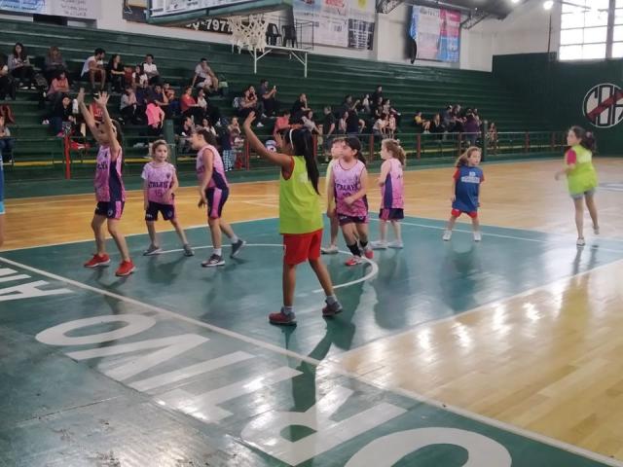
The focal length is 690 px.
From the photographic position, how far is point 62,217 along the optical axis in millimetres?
11406

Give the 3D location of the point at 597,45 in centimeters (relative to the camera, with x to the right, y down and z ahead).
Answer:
(1361, -897, 3291)

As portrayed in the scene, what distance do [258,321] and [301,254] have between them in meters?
0.68

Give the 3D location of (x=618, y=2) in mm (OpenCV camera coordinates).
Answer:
(13802, -10390, 31047)

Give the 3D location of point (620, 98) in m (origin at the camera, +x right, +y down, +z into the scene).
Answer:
(14.65, -6.39, 32.75)

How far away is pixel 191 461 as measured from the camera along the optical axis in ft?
10.6

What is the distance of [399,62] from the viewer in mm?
30609

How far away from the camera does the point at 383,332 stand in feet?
17.3

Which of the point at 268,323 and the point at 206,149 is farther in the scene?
the point at 206,149

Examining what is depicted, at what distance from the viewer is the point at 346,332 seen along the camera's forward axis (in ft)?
17.3

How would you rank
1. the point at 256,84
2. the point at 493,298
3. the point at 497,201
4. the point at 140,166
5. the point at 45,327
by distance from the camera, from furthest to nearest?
the point at 256,84 > the point at 140,166 > the point at 497,201 > the point at 493,298 > the point at 45,327

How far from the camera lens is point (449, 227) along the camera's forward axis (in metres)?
9.56

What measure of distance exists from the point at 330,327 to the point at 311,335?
251mm

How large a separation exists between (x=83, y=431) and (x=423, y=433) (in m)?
1.73

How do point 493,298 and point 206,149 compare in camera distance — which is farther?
point 206,149

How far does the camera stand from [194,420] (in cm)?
366

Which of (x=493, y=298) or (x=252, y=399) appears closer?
(x=252, y=399)

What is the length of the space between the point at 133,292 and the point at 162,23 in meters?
6.51

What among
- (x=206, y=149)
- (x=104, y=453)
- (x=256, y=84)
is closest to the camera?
(x=104, y=453)

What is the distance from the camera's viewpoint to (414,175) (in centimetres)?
2039

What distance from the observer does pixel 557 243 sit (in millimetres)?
9172

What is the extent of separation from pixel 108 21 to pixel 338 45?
33.5ft

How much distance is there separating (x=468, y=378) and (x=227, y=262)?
415 centimetres
